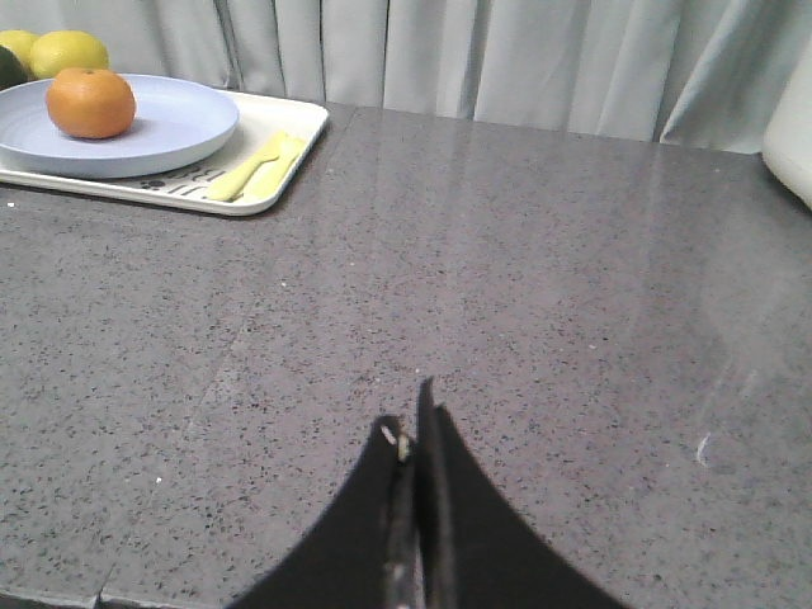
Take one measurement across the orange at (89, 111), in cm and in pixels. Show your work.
Actual size ≈ 6.1 cm
Opposite edges: (88, 137), (92, 68)
Apparent size = √((92 - 88)² + (137 - 68)²) = 69 px
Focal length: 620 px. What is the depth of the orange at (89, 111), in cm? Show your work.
Distance = focal length · actual size / apparent size = 620 · 6.1 / 69 = 54.8 cm
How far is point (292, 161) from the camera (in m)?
0.591
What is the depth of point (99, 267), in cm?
42.7
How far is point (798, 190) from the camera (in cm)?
61.7
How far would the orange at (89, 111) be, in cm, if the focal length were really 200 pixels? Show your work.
Distance = focal length · actual size / apparent size = 200 · 6.1 / 69 = 17.7 cm
